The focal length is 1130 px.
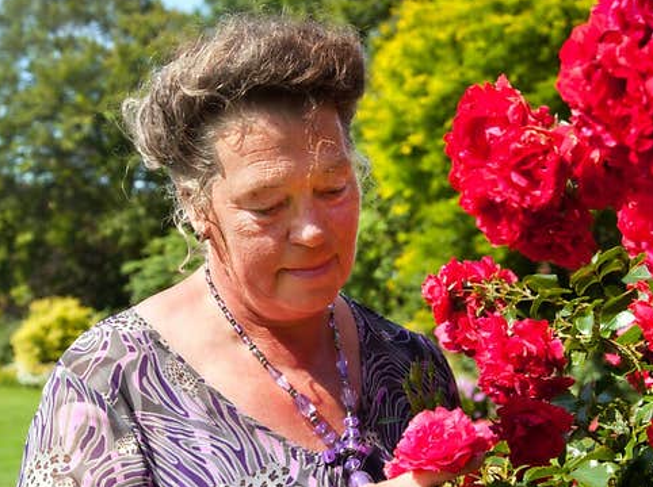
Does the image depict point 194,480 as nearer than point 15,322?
Yes

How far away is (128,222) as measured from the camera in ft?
100

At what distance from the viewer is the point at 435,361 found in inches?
99.1

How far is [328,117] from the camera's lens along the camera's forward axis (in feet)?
7.16

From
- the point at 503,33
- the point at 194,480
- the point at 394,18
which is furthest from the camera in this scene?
the point at 394,18

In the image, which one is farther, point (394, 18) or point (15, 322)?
point (15, 322)

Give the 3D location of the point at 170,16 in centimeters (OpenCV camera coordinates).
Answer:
(-469, -679, 3421)

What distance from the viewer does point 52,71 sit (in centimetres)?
3386

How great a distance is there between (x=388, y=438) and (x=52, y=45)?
36607mm

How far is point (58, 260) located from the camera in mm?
34726

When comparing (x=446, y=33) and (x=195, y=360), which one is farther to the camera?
(x=446, y=33)

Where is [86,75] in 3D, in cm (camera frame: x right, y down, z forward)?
(-719, -503, 3398)

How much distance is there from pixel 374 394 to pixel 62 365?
64 centimetres

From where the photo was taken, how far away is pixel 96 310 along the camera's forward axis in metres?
31.8

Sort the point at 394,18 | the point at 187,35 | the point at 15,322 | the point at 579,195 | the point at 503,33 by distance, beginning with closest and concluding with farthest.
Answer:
1. the point at 579,195
2. the point at 187,35
3. the point at 503,33
4. the point at 394,18
5. the point at 15,322

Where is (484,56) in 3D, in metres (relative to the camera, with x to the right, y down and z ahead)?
(1.87, -2.22, 13.50)

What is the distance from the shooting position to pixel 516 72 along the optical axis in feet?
44.1

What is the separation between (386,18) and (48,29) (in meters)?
15.2

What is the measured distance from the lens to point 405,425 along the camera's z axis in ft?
7.51

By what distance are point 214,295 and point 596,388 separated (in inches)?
33.5

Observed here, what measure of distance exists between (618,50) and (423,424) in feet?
2.19

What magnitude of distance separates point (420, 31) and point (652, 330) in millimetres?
12507

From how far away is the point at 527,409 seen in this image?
175 centimetres
